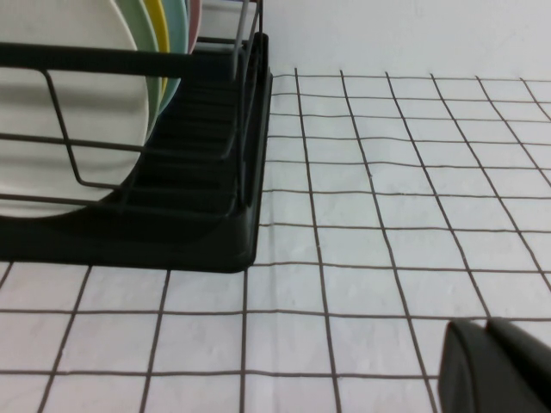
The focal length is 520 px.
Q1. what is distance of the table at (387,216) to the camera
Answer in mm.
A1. 409

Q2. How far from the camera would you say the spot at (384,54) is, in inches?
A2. 23.5

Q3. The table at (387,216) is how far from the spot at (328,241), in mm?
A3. 58

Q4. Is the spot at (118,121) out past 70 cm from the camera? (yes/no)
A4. No

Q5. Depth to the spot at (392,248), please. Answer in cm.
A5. 38.3

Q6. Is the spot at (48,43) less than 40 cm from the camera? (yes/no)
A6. Yes

